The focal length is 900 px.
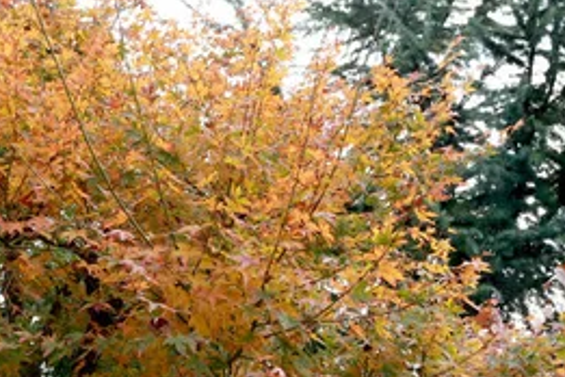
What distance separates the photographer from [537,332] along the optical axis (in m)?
4.75

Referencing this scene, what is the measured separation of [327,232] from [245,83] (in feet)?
3.37

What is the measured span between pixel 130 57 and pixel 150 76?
0.19 meters

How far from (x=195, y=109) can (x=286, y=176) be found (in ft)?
2.43

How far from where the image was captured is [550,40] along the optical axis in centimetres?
1182

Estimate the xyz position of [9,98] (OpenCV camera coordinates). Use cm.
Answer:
(-112, -37, 360)

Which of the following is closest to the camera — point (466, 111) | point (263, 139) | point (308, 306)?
point (308, 306)

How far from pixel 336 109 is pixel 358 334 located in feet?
4.28

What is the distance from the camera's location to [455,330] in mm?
4008

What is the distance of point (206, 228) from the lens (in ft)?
11.0

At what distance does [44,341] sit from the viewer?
3.34m

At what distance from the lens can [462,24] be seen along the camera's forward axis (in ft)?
38.1

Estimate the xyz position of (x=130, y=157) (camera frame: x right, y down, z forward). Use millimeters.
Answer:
(-603, -125, 3530)

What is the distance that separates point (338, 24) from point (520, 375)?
7.54m

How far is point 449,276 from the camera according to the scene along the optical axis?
4.65m

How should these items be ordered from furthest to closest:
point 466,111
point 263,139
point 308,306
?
point 466,111 > point 263,139 > point 308,306

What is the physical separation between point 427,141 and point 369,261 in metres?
1.55

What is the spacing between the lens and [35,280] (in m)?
3.78

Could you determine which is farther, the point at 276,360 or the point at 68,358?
the point at 68,358

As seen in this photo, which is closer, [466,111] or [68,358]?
[68,358]

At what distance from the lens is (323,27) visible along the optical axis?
37.7 ft

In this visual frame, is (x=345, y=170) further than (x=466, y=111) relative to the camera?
No

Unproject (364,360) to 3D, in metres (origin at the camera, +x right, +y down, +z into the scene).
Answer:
(0.32, 0.68, 3.57)
